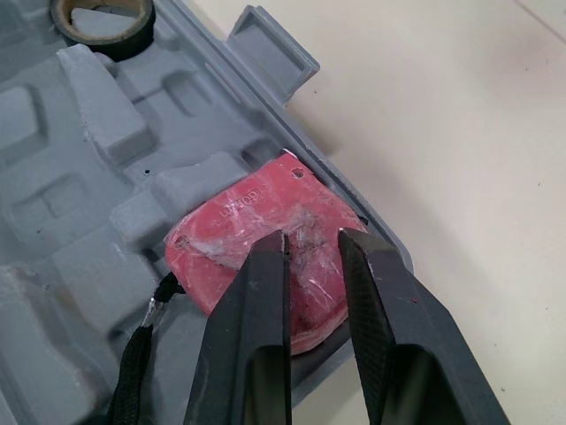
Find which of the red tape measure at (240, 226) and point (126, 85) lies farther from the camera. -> point (126, 85)
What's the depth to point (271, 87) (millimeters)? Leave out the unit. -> 135
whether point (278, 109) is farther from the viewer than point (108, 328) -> yes
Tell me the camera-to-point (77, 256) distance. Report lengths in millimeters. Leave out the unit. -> 118
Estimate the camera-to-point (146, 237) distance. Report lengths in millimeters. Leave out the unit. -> 120
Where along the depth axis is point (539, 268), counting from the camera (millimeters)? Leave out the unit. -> 130
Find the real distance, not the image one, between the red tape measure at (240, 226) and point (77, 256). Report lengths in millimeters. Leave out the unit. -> 59
